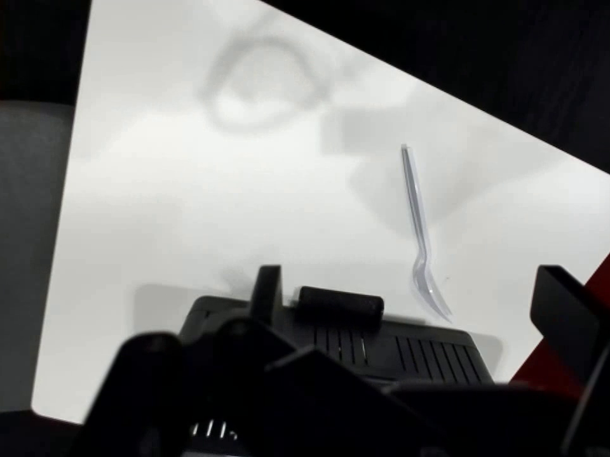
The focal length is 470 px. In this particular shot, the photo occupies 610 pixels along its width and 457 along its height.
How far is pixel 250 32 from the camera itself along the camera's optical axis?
334 millimetres

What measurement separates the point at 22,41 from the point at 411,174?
0.950 meters

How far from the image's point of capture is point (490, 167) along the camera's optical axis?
1.219 feet

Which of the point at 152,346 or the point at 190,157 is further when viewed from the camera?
the point at 190,157

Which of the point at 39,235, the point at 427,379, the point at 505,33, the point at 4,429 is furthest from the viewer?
the point at 4,429

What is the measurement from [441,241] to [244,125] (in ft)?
0.626

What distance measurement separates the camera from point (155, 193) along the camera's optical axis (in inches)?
15.11

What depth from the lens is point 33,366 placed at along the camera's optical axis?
2.632 ft

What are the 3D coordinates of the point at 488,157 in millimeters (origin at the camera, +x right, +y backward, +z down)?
(146, -368, -57)

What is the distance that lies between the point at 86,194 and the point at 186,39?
0.496 ft

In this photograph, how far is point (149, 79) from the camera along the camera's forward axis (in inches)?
13.71

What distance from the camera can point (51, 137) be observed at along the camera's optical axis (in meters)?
0.660

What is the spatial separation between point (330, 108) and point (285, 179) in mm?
66

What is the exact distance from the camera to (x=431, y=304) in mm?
420

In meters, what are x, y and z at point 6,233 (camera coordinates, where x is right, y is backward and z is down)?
(-0.448, -0.715, 0.007)

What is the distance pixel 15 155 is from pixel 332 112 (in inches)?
21.18

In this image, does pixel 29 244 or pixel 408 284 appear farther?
pixel 29 244

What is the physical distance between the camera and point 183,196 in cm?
38.4

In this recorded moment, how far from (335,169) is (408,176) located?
60mm

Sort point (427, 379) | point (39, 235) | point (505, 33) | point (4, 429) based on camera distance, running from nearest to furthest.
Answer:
point (427, 379)
point (39, 235)
point (505, 33)
point (4, 429)

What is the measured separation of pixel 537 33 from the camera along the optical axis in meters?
0.950

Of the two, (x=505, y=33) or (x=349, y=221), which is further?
(x=505, y=33)

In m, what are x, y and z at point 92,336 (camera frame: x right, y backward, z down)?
(-0.197, -0.440, 0.101)
